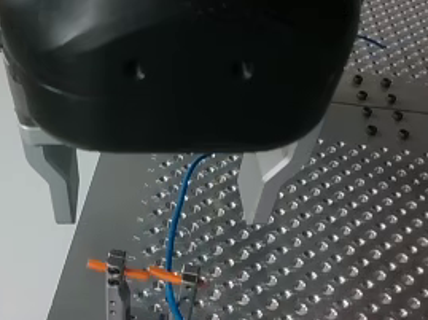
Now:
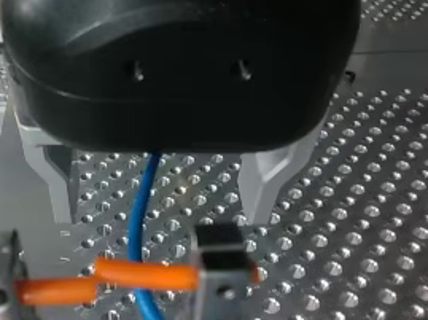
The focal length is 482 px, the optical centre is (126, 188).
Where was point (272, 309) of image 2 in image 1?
[273, 307]
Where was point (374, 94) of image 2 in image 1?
[420, 155]
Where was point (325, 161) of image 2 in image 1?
[354, 205]
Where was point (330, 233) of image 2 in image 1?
[335, 263]
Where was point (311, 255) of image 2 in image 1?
[314, 276]
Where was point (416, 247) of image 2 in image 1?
[398, 289]
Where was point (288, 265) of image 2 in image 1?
[294, 279]
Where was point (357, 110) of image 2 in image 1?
[398, 167]
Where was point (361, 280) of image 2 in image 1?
[346, 303]
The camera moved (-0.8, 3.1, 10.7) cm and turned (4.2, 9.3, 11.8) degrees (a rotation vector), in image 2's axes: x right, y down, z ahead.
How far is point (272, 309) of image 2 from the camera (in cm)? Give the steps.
Match in image 1: (273, 307)
Lens distortion: small
Without the rotation = (273, 307) rotated by (-4.2, -9.3, -11.8) degrees = (217, 315)
Parallax in x = 217 − 272 = -55 px
Pixels from centre = 217 − 126 = 91 px
Depth = (focal length × move right − pixels from centre × move ahead) / parallax = (482 × (-0.8) − 91 × 10.7) / (-55) = (-385.6 − 973.7) / (-55) = -1359.3 / (-55) = 24.7 cm
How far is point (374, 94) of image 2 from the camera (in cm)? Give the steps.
Match in image 1: (420, 155)
Lens distortion: small
Without the rotation = (420, 155) rotated by (-4.2, -9.3, -11.8) degrees = (313, 145)
Parallax in x = 313 − 374 = -61 px
Pixels from centre = 313 − 126 = 187 px
Depth = (focal length × move right − pixels from centre × move ahead) / parallax = (482 × (-0.8) − 187 × 10.7) / (-61) = (-385.6 − 2000.9) / (-61) = -2386.5 / (-61) = 39.1 cm
